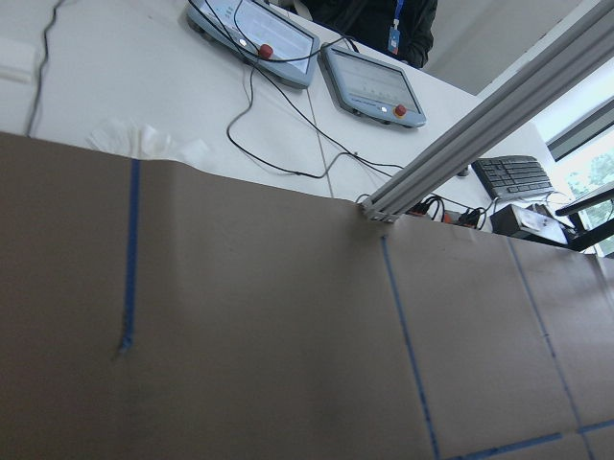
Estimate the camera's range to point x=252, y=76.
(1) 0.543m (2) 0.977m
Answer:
2
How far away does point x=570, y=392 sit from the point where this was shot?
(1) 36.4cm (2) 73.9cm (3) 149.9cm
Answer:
2
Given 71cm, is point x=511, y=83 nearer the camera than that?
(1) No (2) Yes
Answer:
2
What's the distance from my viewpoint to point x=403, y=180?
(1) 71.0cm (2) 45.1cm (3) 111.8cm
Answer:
1
